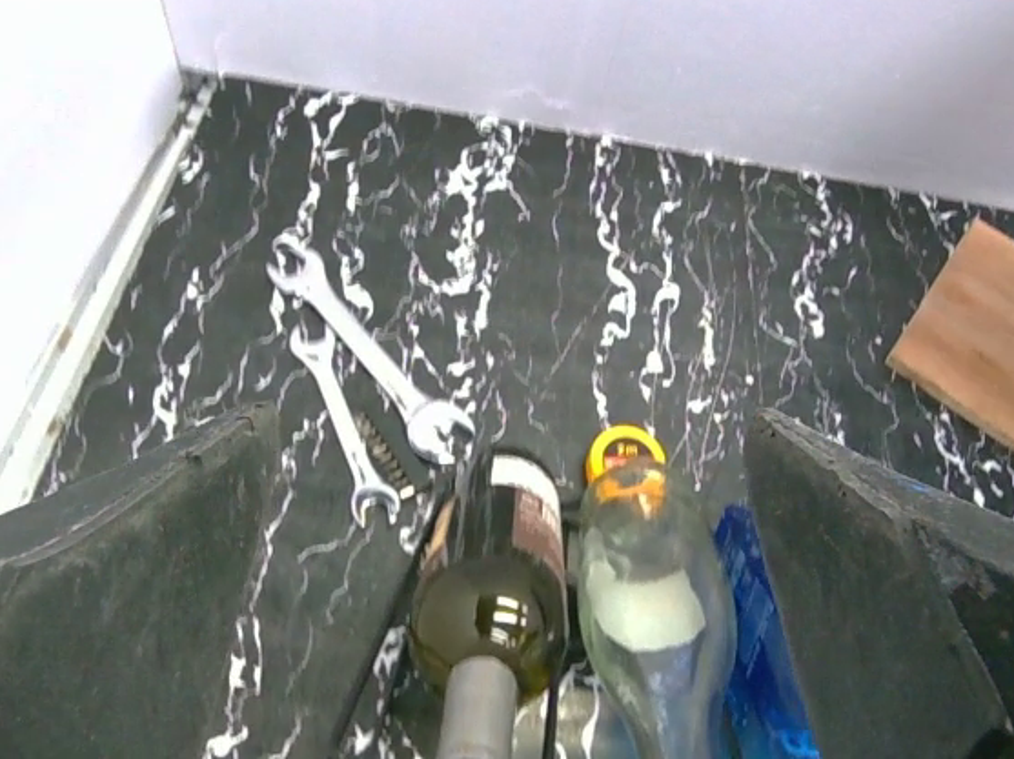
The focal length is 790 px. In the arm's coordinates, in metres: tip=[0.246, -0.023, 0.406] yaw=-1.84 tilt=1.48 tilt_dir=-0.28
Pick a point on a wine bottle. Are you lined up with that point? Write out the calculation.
Wine bottle: at (497, 586)
Going straight down, the gripper lands at: (436, 667)
Error right in the picture ~ 0.026 m
Error up in the picture ~ 0.035 m
Picture right, in the arm's axes = (cos(yaw), sin(yaw)) = (cos(-1.84), sin(-1.84)) = (-0.266, -0.964)
Picture up, in the arm's axes = (-sin(yaw), cos(yaw)) = (0.964, -0.266)
Move = error right * picture right + error up * picture up = 0.026 * (-0.266, -0.964) + 0.035 * (0.964, -0.266) = (0.027, -0.034) m
Goal = tip + move = (0.246, -0.023) + (0.027, -0.034) = (0.273, -0.057) m
Length of the move = sqrt(0.027**2 + (-0.034)**2) = 0.043 m
Lined up (within 0.02 m)? 0.043 >= 0.02, so no
